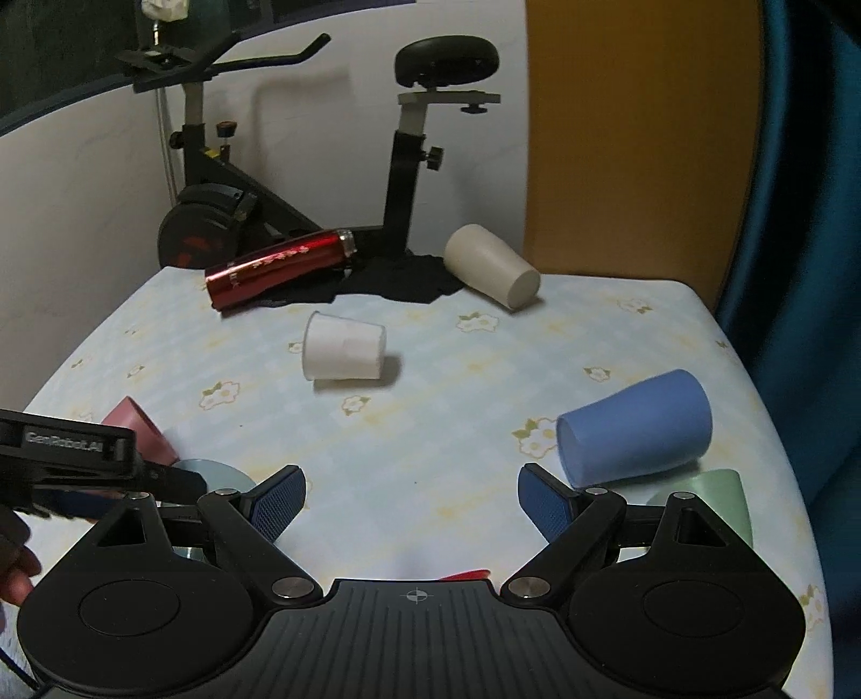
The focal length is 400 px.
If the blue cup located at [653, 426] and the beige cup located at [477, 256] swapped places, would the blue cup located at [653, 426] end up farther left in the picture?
yes
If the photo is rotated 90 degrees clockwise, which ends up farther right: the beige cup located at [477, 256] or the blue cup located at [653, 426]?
the beige cup
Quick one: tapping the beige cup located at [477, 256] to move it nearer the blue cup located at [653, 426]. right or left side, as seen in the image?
left
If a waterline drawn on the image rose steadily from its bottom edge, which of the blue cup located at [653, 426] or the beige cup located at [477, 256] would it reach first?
the blue cup
